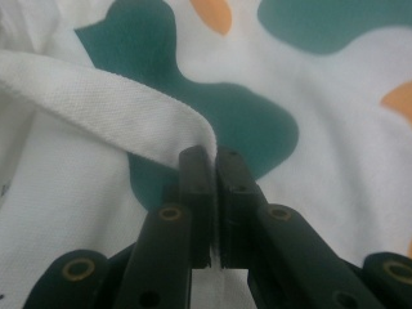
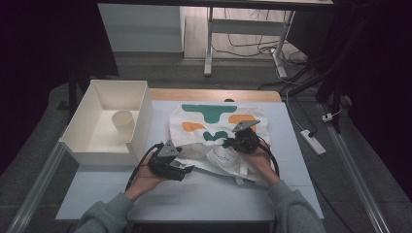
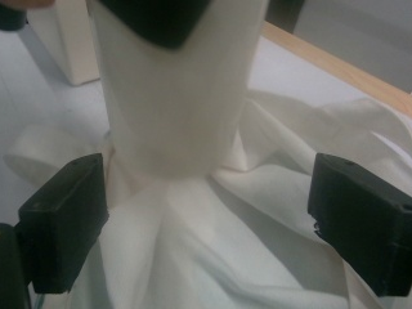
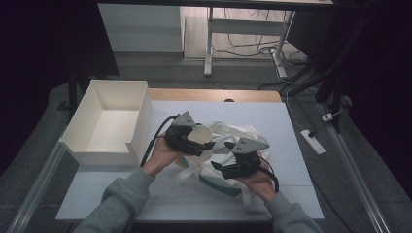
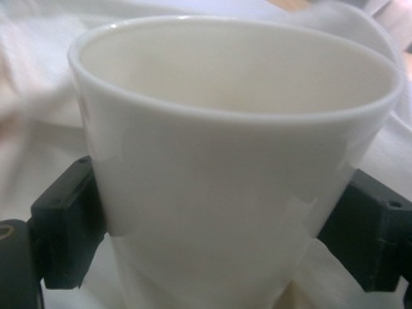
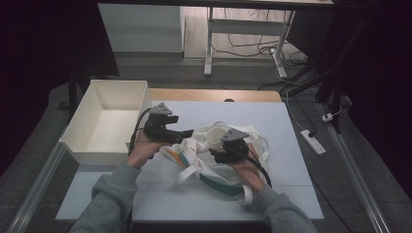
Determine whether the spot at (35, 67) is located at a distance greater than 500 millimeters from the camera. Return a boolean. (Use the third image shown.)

false

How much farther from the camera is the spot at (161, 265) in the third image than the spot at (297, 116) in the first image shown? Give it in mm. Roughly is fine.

44

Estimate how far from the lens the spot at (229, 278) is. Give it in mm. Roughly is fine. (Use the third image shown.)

189

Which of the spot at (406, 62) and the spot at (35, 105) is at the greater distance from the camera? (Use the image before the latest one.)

spot at (406, 62)

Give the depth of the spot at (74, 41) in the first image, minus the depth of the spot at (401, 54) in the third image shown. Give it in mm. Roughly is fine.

-1326

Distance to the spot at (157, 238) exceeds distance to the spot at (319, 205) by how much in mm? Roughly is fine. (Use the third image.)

101

